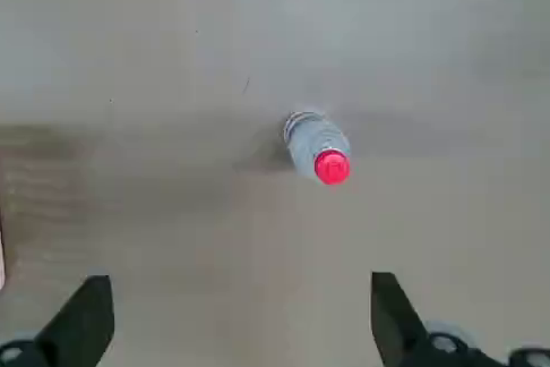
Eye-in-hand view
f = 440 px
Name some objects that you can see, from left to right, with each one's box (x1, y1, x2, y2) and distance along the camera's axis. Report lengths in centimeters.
- clear bottle with red cap: [283, 111, 350, 185], 43.4 cm
- red object: [315, 150, 350, 185], 42.4 cm

